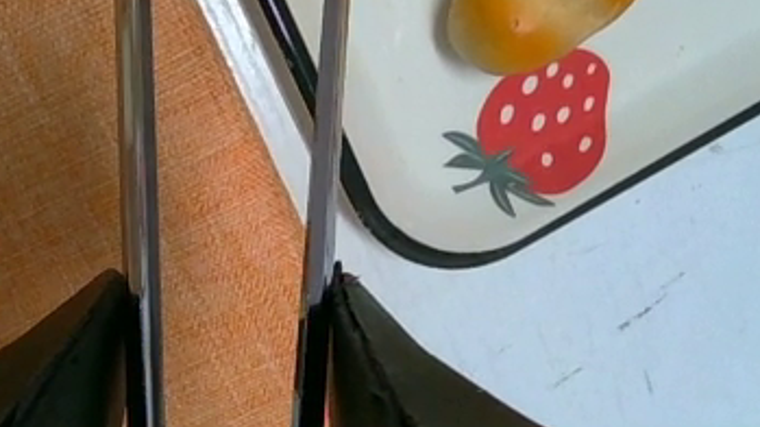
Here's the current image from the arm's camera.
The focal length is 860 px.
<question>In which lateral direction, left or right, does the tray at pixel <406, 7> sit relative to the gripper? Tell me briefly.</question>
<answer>Right, no doubt.</answer>
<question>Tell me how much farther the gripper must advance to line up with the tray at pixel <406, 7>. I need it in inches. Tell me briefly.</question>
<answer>Roughly 5.0 in.</answer>
